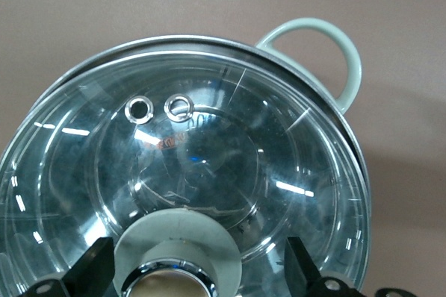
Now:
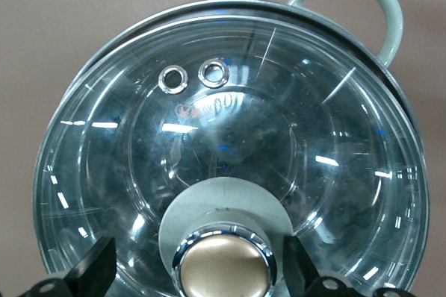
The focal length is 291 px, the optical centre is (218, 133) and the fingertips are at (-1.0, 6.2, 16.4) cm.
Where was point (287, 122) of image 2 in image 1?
[253, 147]
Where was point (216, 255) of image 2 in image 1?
[162, 289]
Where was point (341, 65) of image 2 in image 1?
[301, 109]
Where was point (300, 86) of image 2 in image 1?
[269, 113]
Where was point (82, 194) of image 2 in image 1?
[41, 198]
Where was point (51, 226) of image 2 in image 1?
[4, 228]
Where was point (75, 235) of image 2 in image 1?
[29, 240]
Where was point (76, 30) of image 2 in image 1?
[52, 32]
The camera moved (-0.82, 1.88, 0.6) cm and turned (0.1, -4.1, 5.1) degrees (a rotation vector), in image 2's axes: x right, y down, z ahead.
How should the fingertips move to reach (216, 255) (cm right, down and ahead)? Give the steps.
Same point in image 1: (162, 289)
Lens distortion: small
Corrected for the turn = (162, 289) rotated by (-0.1, 4.1, -5.1) degrees = (197, 292)
Shift in y = 292 - 255 = 37 px
Pixels from centre = 292 - 133 = 159 px
Depth = (focal length · move down - pixels from centre · move ahead) / shift = (291 · 1.88 - 159 · 0.6) / 37 = (547.08 - 95.4) / 37 = 451.68 / 37 = 12.2 cm
Right of the camera = (x - centre x) · depth / focal length = (216 - 218) · 12.2 / 291 = -0.1 cm
Down from the camera = (y - centre y) · depth / focal length = (255 - 133) · 12.2 / 291 = 5.1 cm
From the fingertips = (right, down, depth) - fingertips = (-0.1, 5.1, 12.2) - (-1.0, 6.2, 16.4) = (0.9, -1.1, -4.2) cm
Would closing now pinch that exact spot? maybe
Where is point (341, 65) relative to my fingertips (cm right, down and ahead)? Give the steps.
Same point in image 1: (301, 109)
Lens distortion: small
Corrected for the turn = (301, 109) rotated by (-0.1, 4.1, -5.1) degrees = (321, 101)
Shift in y = 101 - 65 = 36 px
Pixels from centre = 101 - 133 = -32 px
Depth = (focal length · move down - pixels from centre · move ahead) / shift = (291 · 1.88 - (-32) · 0.6) / 36 = (547.08 - (-19.2)) / 36 = 566.28 / 36 = 15.7 cm
Right of the camera = (x - centre x) · depth / focal length = (341 - 218) · 15.7 / 291 = 6.6 cm
Down from the camera = (y - centre y) · depth / focal length = (65 - 133) · 15.7 / 291 = -3.7 cm
From the fingertips = (right, down, depth) - fingertips = (6.6, -3.7, 15.7) - (-1.0, 6.2, 16.4) = (7.6, -9.9, -0.7) cm
Would closing now pinch that exact spot? no
